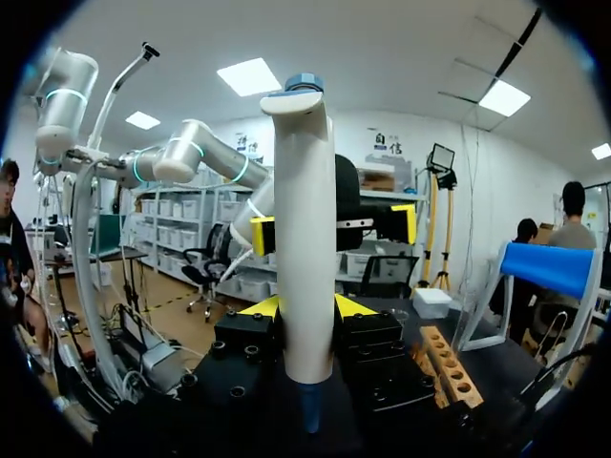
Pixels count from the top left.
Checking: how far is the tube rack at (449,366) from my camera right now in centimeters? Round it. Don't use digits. eighteen centimetres
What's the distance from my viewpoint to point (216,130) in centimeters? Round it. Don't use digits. two hundred ninety-three centimetres
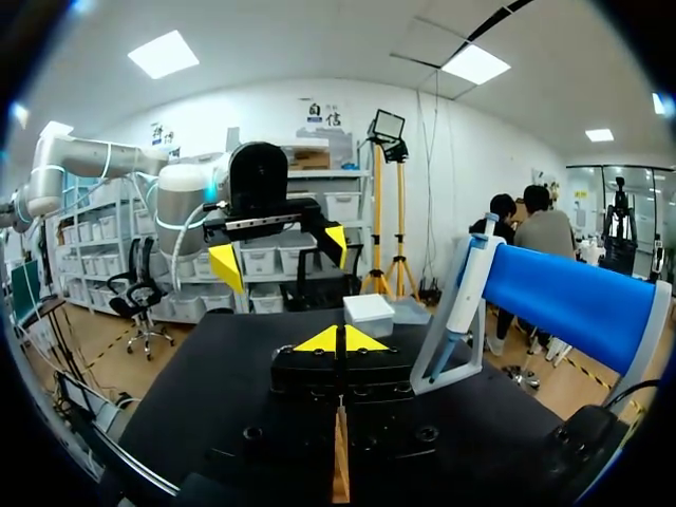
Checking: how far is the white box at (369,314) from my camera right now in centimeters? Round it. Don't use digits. fifty centimetres
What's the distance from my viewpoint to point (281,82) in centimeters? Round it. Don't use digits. one hundred ninety-five centimetres
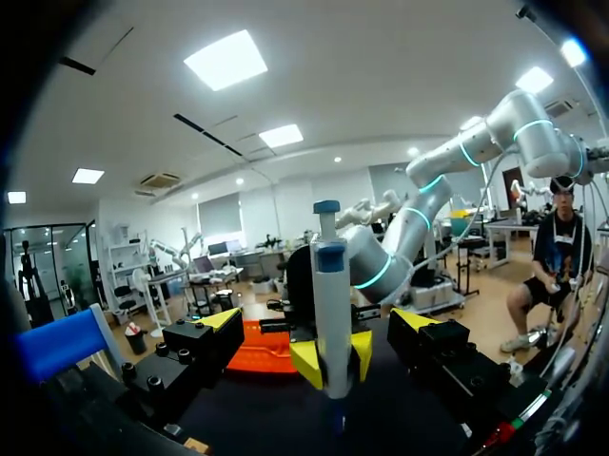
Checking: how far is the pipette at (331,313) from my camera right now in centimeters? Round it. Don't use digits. twelve centimetres
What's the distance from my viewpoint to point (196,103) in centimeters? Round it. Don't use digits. one hundred fifty-one centimetres
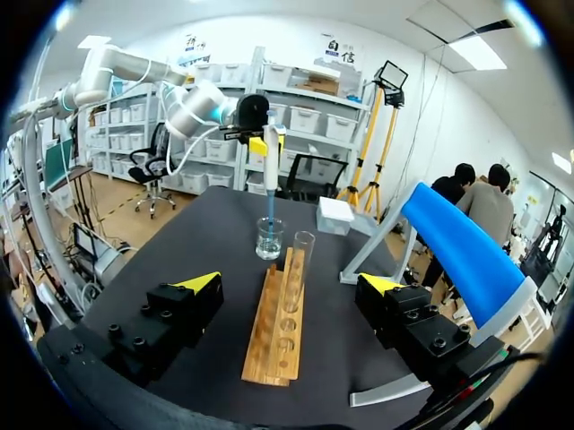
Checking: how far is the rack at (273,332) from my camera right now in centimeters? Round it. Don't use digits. twenty centimetres
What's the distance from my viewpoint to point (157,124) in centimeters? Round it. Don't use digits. one hundred seventy-three centimetres
